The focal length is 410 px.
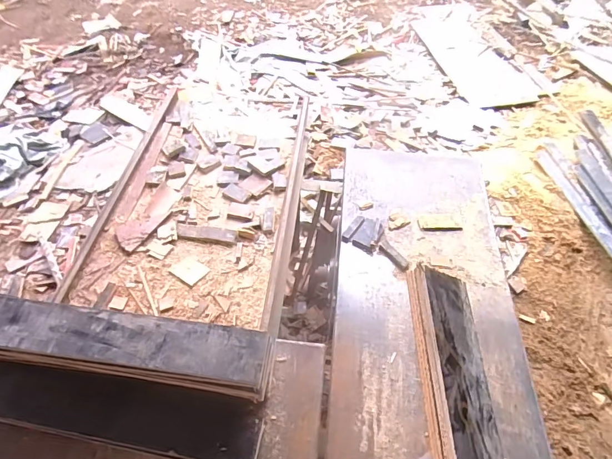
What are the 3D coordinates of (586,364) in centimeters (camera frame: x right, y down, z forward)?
(105.9, 50.9, 154.0)

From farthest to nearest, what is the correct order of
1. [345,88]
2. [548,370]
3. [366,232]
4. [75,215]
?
[345,88] > [75,215] > [548,370] > [366,232]

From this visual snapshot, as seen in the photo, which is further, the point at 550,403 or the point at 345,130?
the point at 345,130

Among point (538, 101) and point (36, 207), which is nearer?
point (36, 207)

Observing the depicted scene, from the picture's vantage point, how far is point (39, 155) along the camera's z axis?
83.57 inches

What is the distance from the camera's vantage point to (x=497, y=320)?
85.5 centimetres

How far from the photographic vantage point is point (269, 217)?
3.624 feet

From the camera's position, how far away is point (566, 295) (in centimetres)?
169.3

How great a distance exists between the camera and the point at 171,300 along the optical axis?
94.0 centimetres

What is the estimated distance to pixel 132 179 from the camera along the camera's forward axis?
1.18m

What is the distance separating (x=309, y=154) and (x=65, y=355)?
1.48 m

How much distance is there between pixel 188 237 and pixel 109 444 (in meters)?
0.51

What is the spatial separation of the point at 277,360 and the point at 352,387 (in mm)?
150

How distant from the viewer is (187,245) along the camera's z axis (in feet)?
3.44

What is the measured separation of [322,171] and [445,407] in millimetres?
1567

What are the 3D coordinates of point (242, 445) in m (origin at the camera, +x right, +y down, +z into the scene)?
(-0.104, 0.358, 0.674)

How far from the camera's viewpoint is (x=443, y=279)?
449 millimetres

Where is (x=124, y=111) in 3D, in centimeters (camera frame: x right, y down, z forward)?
(-111.5, -72.6, 250.6)

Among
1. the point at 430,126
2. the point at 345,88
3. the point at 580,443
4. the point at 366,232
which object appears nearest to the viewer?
the point at 366,232

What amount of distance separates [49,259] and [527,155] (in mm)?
2269

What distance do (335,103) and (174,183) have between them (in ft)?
4.66

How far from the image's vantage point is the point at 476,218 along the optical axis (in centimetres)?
102.7
